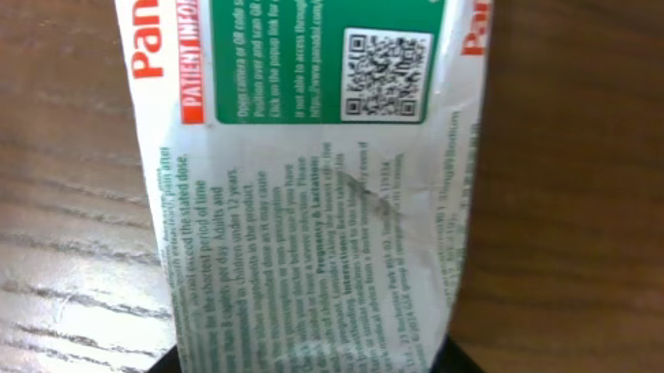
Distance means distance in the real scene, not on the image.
Point (25, 334) to point (578, 18), how far?
Around 14 cm.

Please report the distance between the lens and point (659, 241).
Around 10 cm.

i need the depth for point (657, 183)
Around 10 cm.

Does point (25, 334) sit beyond the 5.8 cm mark from the camera?
Yep.

What's the z-distance of point (580, 225) from the camera?
Around 10 cm.

